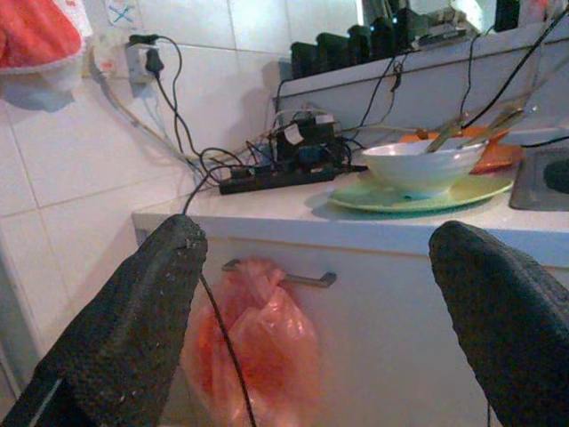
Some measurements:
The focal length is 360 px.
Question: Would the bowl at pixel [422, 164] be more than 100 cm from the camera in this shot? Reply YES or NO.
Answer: NO

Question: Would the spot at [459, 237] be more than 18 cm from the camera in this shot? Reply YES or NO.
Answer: NO

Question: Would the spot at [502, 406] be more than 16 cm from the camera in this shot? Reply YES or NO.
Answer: NO

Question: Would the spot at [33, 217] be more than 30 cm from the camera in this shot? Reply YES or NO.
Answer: YES

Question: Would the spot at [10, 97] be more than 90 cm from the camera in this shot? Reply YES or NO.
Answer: NO

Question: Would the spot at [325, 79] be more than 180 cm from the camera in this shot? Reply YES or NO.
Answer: NO

